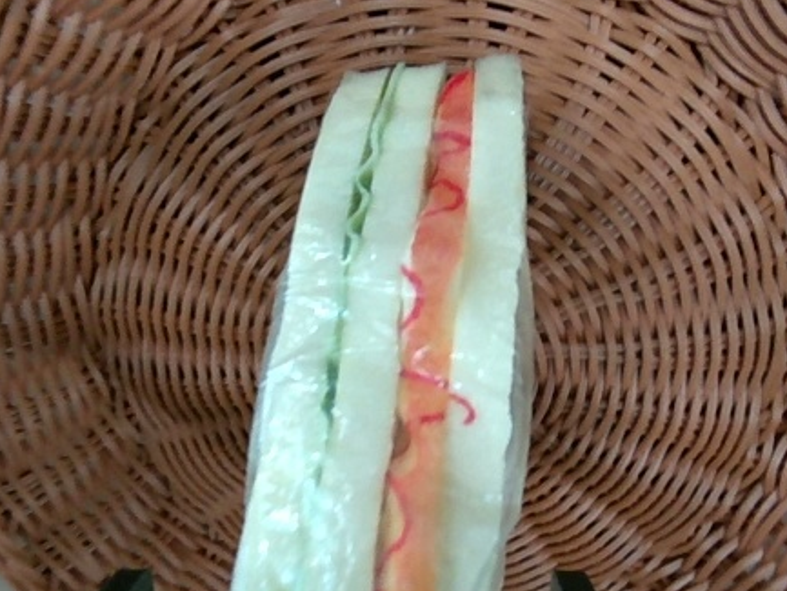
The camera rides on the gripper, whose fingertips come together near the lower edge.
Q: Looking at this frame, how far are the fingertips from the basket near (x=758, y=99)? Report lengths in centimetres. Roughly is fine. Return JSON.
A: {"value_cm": 16}
